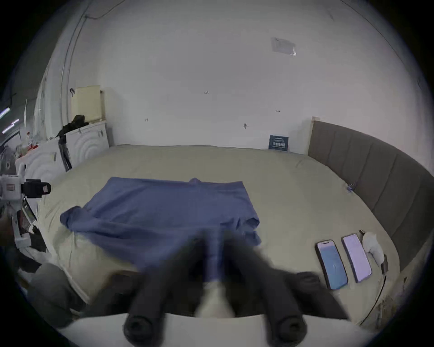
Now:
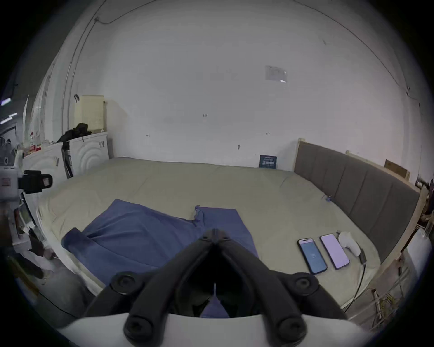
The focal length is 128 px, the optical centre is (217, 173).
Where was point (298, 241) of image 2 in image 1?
[317, 245]
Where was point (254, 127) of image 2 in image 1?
[262, 104]
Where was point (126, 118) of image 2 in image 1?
[124, 104]
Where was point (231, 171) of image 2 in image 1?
[237, 153]
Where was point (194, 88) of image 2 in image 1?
[193, 65]
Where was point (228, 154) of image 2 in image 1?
[234, 134]
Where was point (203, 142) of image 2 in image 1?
[205, 122]
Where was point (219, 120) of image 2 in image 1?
[222, 97]
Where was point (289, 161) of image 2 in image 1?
[302, 143]
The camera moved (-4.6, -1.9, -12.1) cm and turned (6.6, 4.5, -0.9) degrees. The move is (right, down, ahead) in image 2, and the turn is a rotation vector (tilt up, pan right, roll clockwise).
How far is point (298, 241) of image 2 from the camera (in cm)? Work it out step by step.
Match in image 1: (317, 245)
Lens distortion: too large to triangulate
Estimated depth ≈ 35.5 cm
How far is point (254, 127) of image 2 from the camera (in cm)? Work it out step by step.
Match in image 1: (262, 104)
Lens distortion: too large to triangulate
Estimated depth ≈ 112.8 cm
